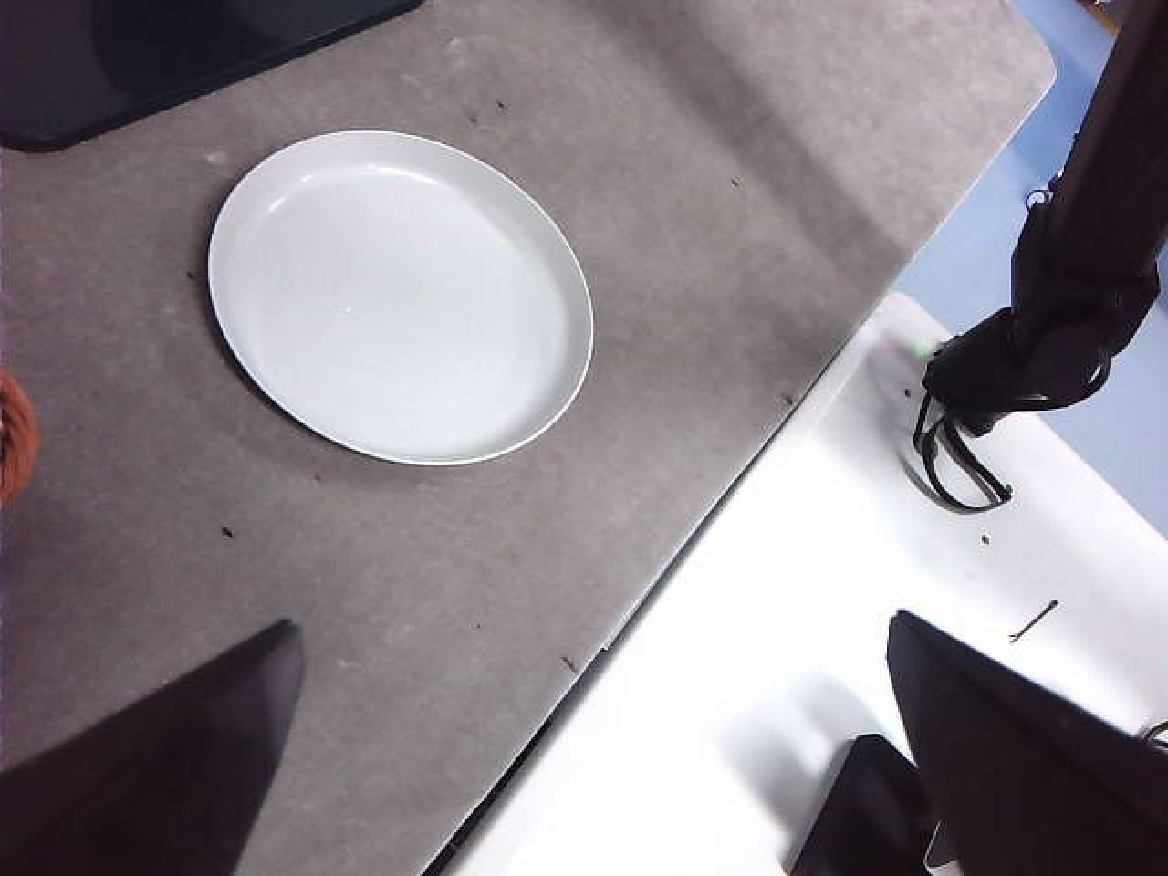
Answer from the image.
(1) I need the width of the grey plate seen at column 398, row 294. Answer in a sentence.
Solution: It's about 19 cm across.
